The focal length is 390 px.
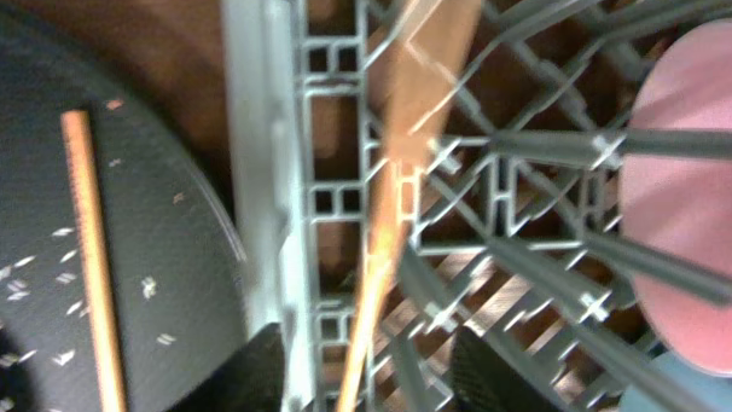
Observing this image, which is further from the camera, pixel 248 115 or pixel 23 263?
pixel 23 263

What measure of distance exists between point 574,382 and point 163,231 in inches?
9.96

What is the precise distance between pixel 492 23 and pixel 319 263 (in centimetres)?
14.9

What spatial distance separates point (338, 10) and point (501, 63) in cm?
8.5

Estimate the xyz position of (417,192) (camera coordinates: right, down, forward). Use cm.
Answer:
(2.6, -0.7, 20.1)

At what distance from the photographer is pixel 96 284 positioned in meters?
0.207

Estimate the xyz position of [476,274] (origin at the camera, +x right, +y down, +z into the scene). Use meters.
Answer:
(0.060, 0.037, 0.215)

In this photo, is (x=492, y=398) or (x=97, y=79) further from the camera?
(x=97, y=79)

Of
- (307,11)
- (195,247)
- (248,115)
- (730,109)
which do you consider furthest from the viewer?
(195,247)

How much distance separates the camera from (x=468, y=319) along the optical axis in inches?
8.79

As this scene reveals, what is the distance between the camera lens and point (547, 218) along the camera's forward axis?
0.692 ft

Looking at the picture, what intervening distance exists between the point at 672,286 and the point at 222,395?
0.573 feet

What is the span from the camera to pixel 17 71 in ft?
0.610

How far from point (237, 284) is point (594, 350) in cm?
19.3

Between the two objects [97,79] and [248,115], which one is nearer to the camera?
[248,115]

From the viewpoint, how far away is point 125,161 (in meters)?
0.198

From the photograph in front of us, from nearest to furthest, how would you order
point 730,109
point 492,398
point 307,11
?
point 492,398 → point 730,109 → point 307,11

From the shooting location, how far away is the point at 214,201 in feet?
0.634

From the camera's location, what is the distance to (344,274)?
0.211 m

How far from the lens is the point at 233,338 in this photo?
0.717 feet

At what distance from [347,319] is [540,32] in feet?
0.576

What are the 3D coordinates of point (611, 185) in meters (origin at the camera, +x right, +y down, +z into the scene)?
(0.130, -0.011, 0.206)

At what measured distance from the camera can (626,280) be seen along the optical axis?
223 mm
